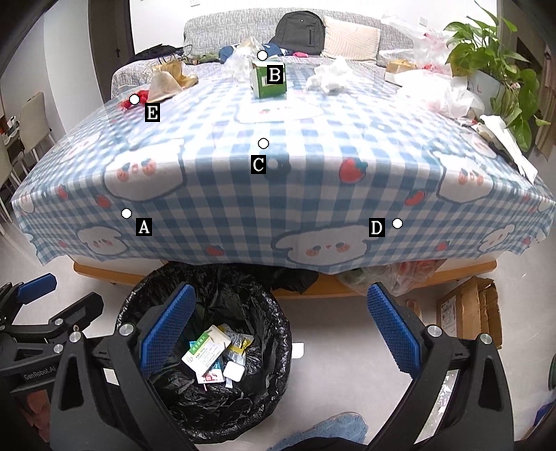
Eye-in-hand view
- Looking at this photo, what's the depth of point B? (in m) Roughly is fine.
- 0.31 metres.
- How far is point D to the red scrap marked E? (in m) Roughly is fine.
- 0.50 metres.
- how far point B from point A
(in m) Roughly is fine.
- 0.35 metres.
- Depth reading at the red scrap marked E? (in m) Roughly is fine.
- 0.29 metres.
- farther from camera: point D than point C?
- Yes.
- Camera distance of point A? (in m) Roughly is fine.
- 0.20 metres.
